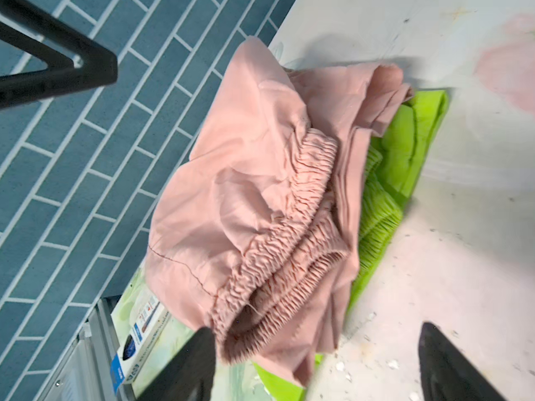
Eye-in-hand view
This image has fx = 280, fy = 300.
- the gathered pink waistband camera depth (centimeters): 21.2
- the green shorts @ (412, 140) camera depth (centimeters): 28.2
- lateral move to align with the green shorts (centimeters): right: 10.4
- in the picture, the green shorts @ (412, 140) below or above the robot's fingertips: above
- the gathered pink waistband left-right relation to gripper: left
